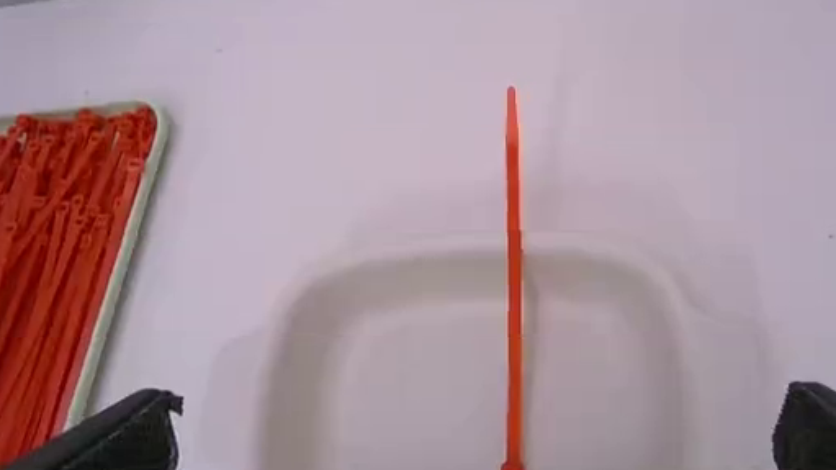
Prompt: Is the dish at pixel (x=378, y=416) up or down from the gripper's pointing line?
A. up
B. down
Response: B.

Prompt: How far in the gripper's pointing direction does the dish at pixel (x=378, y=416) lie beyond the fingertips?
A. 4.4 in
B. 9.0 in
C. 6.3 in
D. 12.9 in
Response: C.

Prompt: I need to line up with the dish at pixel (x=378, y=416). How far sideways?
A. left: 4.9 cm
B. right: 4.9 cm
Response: A.

